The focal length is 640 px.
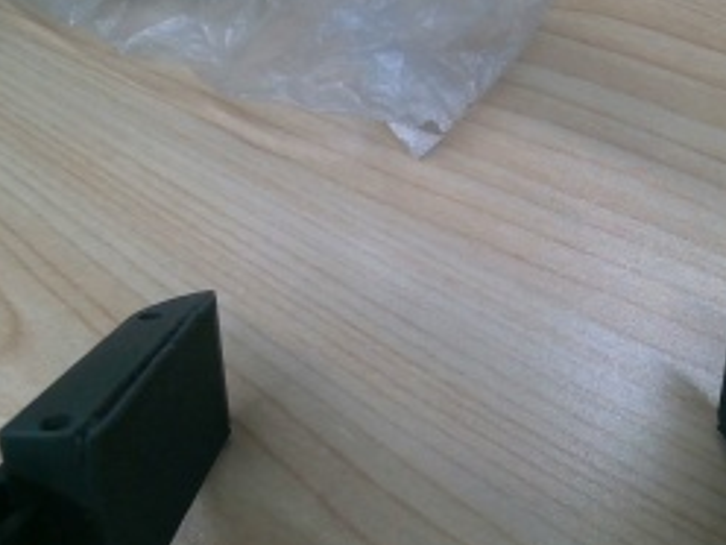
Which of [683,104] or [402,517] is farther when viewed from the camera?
[683,104]

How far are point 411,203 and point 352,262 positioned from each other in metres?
0.017

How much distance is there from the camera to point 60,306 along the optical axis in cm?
11.8

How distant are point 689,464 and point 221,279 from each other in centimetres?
8.6

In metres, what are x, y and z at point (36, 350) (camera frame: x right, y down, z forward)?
(-0.056, 0.013, 0.114)

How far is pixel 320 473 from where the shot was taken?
100 millimetres

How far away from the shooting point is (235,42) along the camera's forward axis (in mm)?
148

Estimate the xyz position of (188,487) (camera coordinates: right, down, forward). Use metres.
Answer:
(-0.021, 0.027, 0.081)

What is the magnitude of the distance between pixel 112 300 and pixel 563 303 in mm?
81

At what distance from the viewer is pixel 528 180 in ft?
0.408

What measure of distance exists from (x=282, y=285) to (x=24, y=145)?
2.55 inches

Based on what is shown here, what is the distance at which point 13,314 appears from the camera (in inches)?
4.64

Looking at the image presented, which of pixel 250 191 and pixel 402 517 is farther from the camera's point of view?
pixel 250 191

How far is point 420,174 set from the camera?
0.416 ft

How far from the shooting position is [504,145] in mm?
129

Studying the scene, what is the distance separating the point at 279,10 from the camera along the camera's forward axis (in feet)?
0.502
